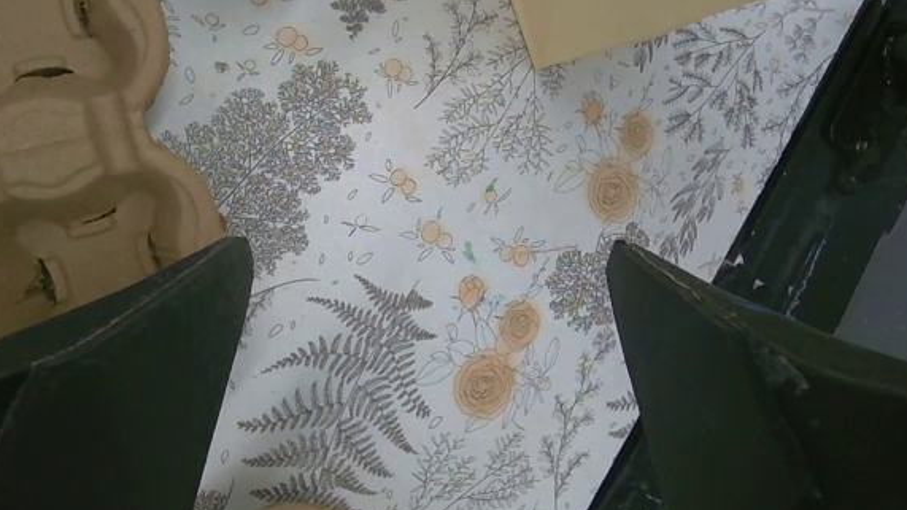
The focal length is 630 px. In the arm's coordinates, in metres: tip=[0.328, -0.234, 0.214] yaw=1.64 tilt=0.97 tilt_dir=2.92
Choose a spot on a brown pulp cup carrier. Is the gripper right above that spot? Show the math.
Brown pulp cup carrier: at (64, 205)
Spot straight below the gripper: (292, 227)
Gap right in the picture ≈ -0.098 m
Gap up in the picture ≈ 0.012 m
Picture right, in the arm's axes = (cos(yaw), sin(yaw)) = (cos(1.64), sin(1.64)) = (-0.069, 0.998)
Picture up, in the arm's axes = (-sin(yaw), cos(yaw)) = (-0.998, -0.069)
Move = gap right · picture right + gap up · picture up = -0.098 · (-0.069, 0.998) + 0.012 · (-0.998, -0.069) = (-0.005, -0.099) m
New position = tip + move = (0.328, -0.234) + (-0.005, -0.099) = (0.323, -0.333) m
Distance to move = √((-0.005)² + (-0.099)²) = 0.099 m
Lined up (within 0.02 m)? 0.099 ≥ 0.02, so no
